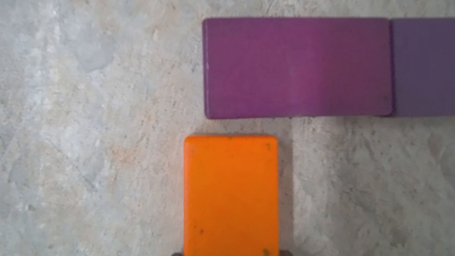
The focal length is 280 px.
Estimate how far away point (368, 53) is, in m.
0.094
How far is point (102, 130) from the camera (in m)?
0.103
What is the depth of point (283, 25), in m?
0.090
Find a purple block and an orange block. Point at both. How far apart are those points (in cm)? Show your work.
Purple block: pixel (281, 67), depth ≈ 9.1 cm
Orange block: pixel (225, 185), depth ≈ 8.6 cm
Gap across the image ≈ 3.8 cm
Depth gap = 9.1 - 8.6 = 0.5 cm
Straight-line distance = √(gap across the image² + depth gap²) = √(3.8² + 0.5²) = 3.8 cm
